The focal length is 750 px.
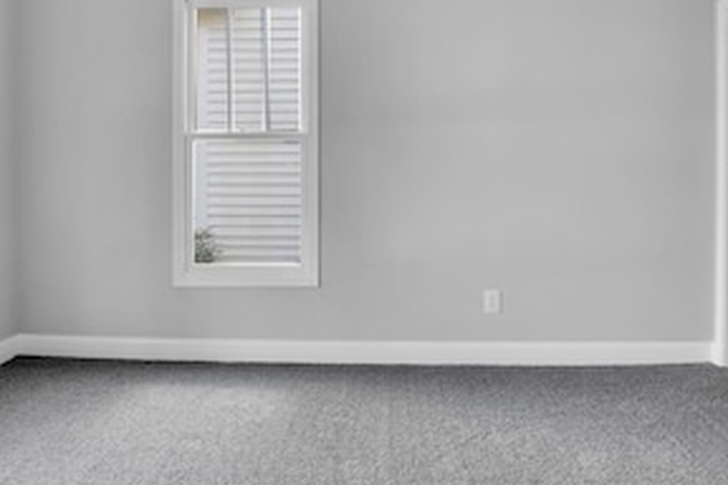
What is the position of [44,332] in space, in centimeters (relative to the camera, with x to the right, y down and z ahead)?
(-183, 49, 434)

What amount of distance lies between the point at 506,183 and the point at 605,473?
171 cm

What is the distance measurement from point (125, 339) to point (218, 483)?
1.76 metres

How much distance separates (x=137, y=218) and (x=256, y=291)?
31.1 inches

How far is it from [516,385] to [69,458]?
2.12m

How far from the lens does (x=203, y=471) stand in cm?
290

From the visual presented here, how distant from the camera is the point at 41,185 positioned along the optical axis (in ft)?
13.9

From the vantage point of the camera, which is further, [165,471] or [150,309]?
[150,309]

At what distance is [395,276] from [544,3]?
1723mm

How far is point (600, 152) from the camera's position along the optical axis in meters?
4.13

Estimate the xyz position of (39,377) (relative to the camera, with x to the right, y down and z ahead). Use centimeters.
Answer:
(-168, 68, 397)

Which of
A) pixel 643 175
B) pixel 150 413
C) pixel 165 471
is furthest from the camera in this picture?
pixel 643 175

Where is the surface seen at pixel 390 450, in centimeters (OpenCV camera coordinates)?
(10, 80, 310)

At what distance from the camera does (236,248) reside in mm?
4271

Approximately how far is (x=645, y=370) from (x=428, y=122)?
1.75m

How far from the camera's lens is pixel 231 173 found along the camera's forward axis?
13.8ft

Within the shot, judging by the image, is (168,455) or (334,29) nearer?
(168,455)

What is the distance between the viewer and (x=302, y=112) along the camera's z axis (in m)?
4.11

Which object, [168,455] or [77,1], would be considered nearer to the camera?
[168,455]

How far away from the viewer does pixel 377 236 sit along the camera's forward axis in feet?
13.8

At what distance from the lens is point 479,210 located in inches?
165

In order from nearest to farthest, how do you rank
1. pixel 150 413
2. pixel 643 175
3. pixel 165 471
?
pixel 165 471 → pixel 150 413 → pixel 643 175

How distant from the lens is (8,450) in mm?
3052
